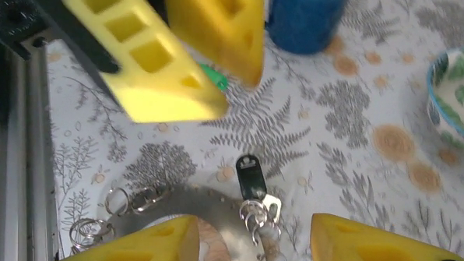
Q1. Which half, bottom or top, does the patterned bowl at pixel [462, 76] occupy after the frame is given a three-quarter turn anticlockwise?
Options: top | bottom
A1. bottom

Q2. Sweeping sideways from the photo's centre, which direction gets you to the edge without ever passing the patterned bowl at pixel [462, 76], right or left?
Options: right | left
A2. left

